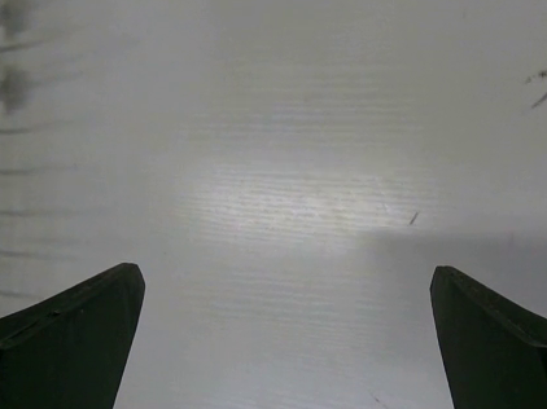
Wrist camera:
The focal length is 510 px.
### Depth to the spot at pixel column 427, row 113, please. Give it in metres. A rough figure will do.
0.25

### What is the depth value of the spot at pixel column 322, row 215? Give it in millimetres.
273

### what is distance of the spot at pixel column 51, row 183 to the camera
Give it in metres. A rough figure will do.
0.36

